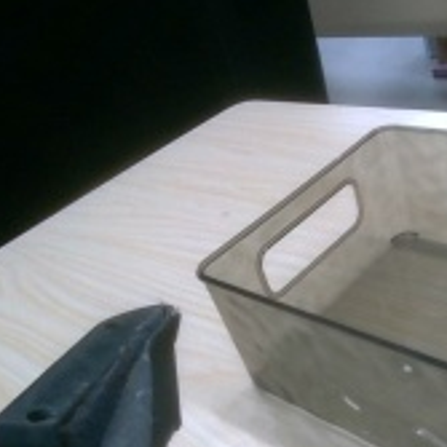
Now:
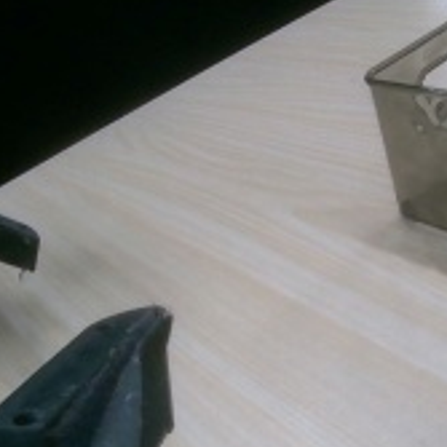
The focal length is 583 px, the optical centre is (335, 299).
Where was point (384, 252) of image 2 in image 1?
[235, 428]
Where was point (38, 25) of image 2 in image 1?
out of view
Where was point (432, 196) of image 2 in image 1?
[275, 375]
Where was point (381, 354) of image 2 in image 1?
out of view
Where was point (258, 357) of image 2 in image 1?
out of view
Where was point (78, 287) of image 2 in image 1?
out of view
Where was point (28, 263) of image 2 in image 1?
out of view
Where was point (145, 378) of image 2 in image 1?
on the gripper
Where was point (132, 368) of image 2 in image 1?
on the gripper
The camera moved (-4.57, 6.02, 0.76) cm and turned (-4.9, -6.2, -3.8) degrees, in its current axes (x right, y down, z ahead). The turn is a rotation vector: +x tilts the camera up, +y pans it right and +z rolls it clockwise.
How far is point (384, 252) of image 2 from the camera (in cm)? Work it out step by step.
In image 1: (235, 428)
Lens distortion: small
Without the rotation = (235, 428) rotated by (4.9, 6.2, 3.8) degrees = (294, 371)
Disparity in y = 371 − 252 = 119 px
Pixels from centre = 371 − 299 = 72 px
Depth = (focal length × move down − pixels from centre × move ahead) ÷ disparity = (583 × 6.02 − 72 × 0.76) ÷ 119 = (3509.66 − 54.72) ÷ 119 = 3454.94 ÷ 119 = 29.0 cm
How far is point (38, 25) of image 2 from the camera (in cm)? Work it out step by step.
In image 1: out of view, so can't triangulate
Depth by eye ≈ 88.5 cm
